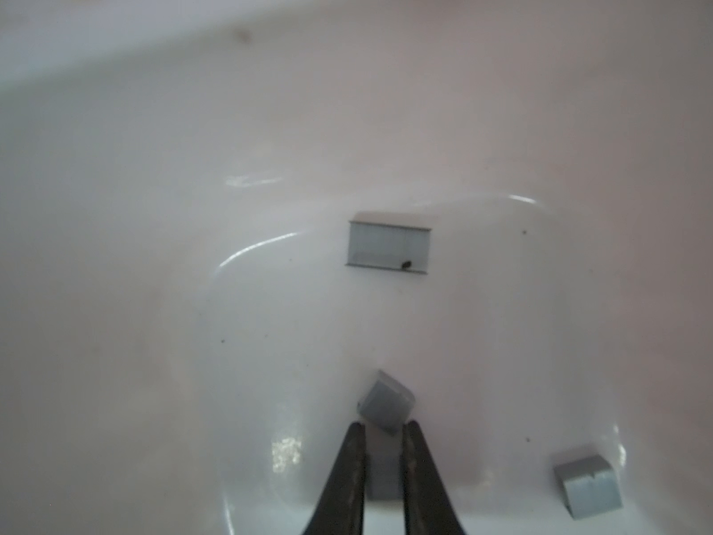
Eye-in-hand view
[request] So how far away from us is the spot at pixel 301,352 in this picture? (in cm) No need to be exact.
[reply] It's roughly 10 centimeters from the lens.
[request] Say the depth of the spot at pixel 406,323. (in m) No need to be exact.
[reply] It's about 0.09 meters away.
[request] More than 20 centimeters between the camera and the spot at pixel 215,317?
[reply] No
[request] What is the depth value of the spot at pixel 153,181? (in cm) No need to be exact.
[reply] It's 10 centimeters away.
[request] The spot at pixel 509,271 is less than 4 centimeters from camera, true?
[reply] No
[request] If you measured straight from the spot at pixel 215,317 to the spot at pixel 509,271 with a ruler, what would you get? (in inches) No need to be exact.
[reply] My estimate is 4 inches.
